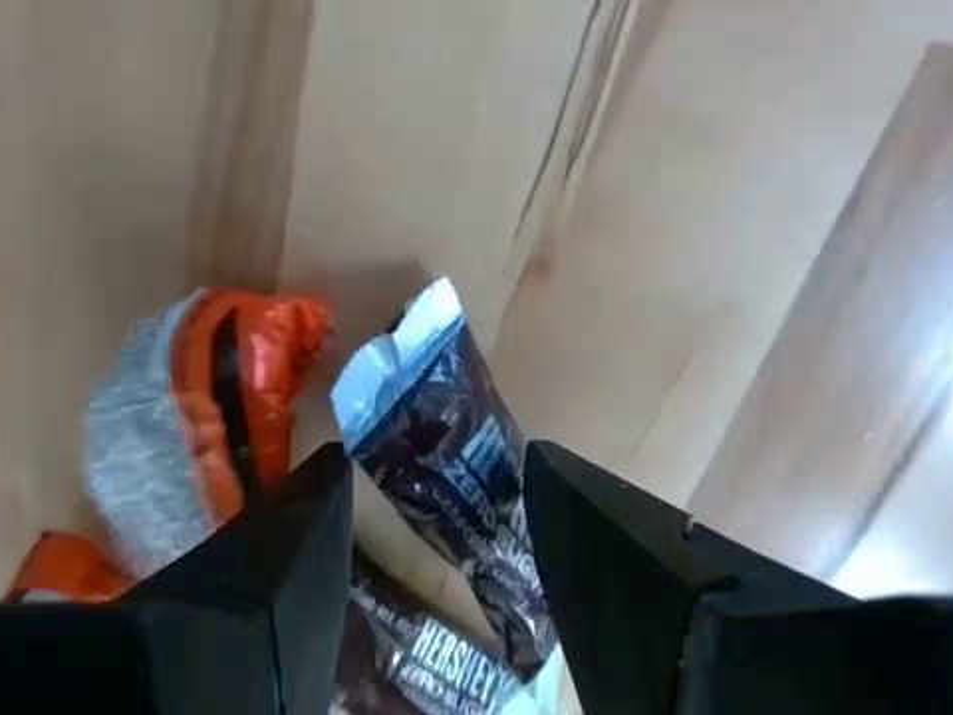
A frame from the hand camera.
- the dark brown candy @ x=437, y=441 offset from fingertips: Left 3 mm, up 8 mm and back 5 mm
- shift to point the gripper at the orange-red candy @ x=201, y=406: Left 37 mm and up 17 mm
